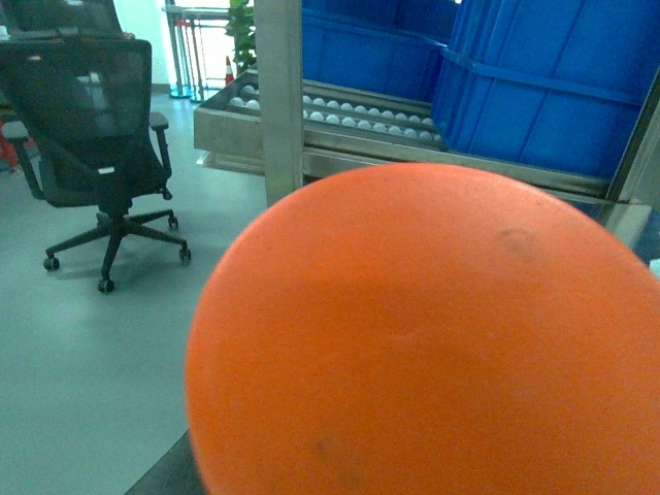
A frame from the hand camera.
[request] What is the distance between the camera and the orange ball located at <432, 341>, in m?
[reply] That's 0.063 m.
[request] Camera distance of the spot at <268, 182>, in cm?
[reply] That's 71.9 cm.
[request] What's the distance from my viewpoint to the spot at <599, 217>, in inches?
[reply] Around 28.3 in.
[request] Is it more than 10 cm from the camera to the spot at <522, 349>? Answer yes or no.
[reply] No
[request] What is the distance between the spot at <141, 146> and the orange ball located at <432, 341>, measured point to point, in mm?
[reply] The distance is about 1942 mm.
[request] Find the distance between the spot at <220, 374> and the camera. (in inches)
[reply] 2.5 in, roughly.
